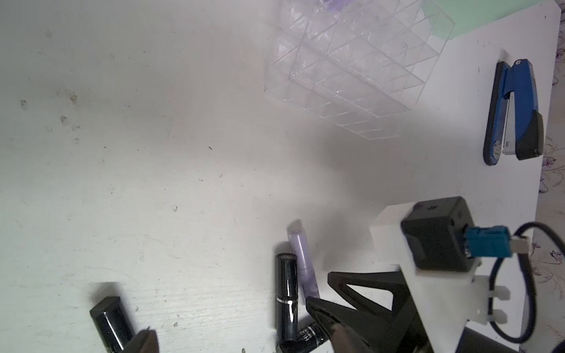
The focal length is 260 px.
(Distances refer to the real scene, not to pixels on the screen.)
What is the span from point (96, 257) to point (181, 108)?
121 mm

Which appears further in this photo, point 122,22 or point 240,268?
point 240,268

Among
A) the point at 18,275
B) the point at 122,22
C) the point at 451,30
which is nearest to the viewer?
the point at 18,275

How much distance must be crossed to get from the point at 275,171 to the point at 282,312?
123mm

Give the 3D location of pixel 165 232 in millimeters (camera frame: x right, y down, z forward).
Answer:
(-92, 42, 195)

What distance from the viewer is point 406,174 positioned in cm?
36.7

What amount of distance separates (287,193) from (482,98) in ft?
1.292

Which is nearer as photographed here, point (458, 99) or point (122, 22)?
point (122, 22)

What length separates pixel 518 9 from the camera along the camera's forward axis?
0.347 m

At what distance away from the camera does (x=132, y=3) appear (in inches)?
7.16

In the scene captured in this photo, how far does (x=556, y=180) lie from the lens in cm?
68.4

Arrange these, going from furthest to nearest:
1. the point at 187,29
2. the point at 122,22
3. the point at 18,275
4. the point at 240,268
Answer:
the point at 240,268 > the point at 187,29 > the point at 122,22 > the point at 18,275

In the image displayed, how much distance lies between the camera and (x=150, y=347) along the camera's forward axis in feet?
0.261

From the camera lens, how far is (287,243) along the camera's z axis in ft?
0.858

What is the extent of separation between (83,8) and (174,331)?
23.0 cm

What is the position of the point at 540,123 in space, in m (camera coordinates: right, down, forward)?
(0.376, -0.071, 0.452)

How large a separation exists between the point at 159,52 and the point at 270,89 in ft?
0.322

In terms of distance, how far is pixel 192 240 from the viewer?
20.7 centimetres

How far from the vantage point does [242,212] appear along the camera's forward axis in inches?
9.17

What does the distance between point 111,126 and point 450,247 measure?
0.220 m

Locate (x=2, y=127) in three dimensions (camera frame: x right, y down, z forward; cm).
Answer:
(-17.0, -2.8, 14.0)

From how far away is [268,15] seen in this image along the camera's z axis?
246mm

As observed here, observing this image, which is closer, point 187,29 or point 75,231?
point 75,231
